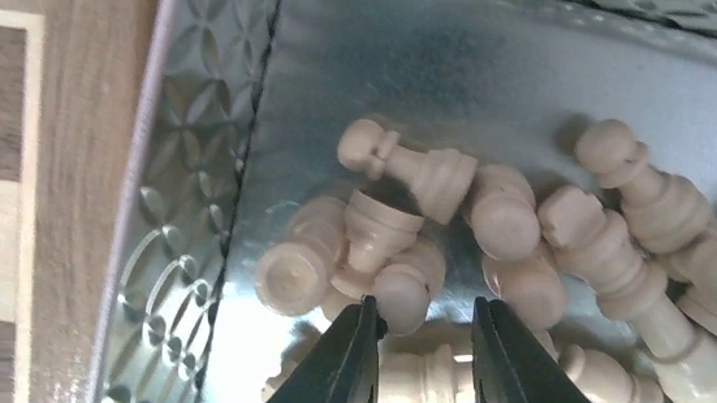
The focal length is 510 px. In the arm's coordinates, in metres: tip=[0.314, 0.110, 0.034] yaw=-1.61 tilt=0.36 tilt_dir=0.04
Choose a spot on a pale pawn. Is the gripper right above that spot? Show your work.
Pale pawn: pixel (437, 176)
Spot straight below the gripper: (426, 324)
Offset right in the picture ≈ 0.002 m
Offset up in the picture ≈ 0.027 m
Picture right, in the arm's axes = (cos(yaw), sin(yaw)) = (cos(-1.61), sin(-1.61)) = (-0.039, -0.999)
Picture up, in the arm's axes = (-sin(yaw), cos(yaw)) = (0.999, -0.039)
Move = offset right × picture right + offset up × picture up = 0.002 × (-0.039, -0.999) + 0.027 × (0.999, -0.039) = (0.027, -0.003) m
Goal = tip + move = (0.314, 0.110) + (0.027, -0.003) = (0.341, 0.107) m
Distance to move = √(0.027² + (-0.003)²) = 0.027 m
Lined up (within 0.02 m)? 0.027 ≥ 0.02, so no
